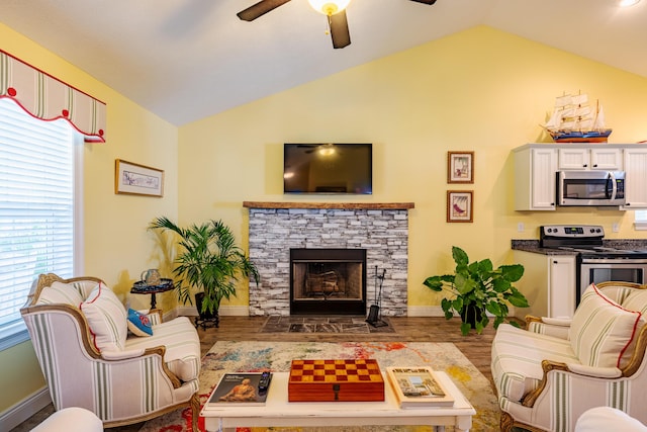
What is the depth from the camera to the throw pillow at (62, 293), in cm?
205.9
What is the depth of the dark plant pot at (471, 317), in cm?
370.1
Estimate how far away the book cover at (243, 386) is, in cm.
164.9
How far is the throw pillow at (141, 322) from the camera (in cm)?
242.2
